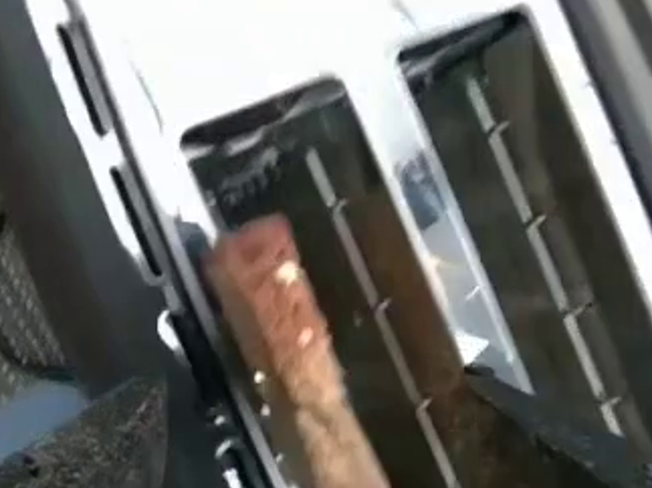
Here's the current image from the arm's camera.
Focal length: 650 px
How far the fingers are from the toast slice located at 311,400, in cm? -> 0.7 cm
